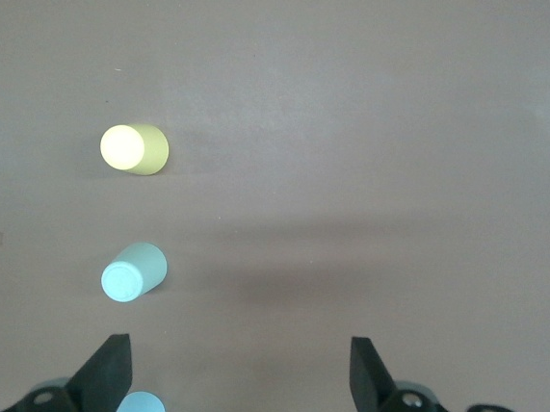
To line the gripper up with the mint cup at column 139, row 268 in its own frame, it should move 16.0 cm to the left and 5.7 cm down.
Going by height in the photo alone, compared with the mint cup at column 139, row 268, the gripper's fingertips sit lower.
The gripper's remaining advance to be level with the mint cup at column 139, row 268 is 33.1 cm.
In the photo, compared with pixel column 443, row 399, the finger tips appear higher.
